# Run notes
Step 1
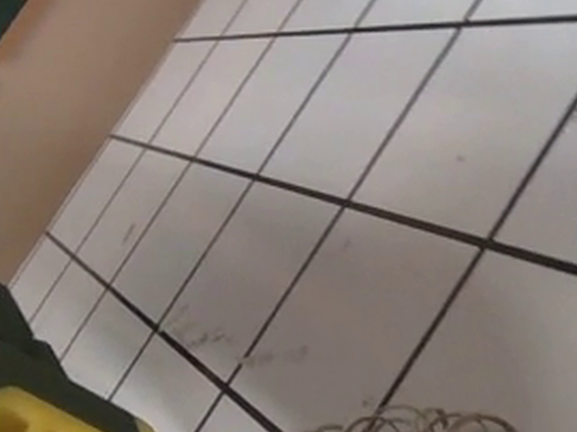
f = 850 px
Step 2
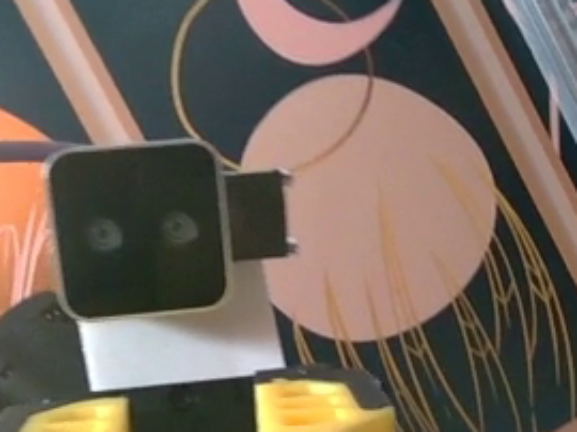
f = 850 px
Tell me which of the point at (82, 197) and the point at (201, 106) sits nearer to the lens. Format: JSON {"result": "point at (82, 197)"}
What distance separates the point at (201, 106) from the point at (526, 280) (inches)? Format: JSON {"result_in": 14.0}
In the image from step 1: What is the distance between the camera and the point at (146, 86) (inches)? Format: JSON {"result_in": 29.6}
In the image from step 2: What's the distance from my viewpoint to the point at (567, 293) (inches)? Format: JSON {"result_in": 32.7}
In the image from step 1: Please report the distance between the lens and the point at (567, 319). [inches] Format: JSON {"result_in": 10.0}
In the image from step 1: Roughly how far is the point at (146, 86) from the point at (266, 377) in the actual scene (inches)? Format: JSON {"result_in": 17.6}
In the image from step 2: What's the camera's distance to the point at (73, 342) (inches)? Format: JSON {"result_in": 11.4}
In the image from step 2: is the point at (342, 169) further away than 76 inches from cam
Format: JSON {"result": false}
